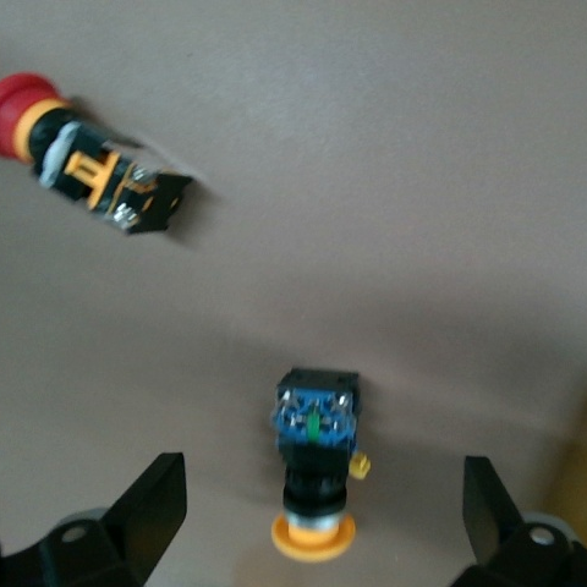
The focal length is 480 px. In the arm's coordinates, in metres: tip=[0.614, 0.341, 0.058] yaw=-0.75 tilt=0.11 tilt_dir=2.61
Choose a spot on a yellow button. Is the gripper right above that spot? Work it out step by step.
Yellow button: at (316, 471)
Where the gripper would land: (342, 430)
Offset right in the image ≈ -0.013 m
Offset up in the image ≈ -0.020 m
Image right, in the arm's axes = (cos(yaw), sin(yaw)) = (cos(-0.75), sin(-0.75)) = (0.732, -0.682)
Image up, in the arm's axes = (-sin(yaw), cos(yaw)) = (0.682, 0.732)
Move = offset right * image right + offset up * image up = -0.013 * (0.732, -0.682) + (-0.020) * (0.682, 0.732) = (-0.023, -0.006) m
New position = tip + move = (0.614, 0.341) + (-0.023, -0.006) = (0.591, 0.335) m
Distance to move = sqrt((-0.023)^2 + (-0.006)^2) = 0.024 m
Lined up (within 0.02 m)? 0.024 >= 0.02, so no
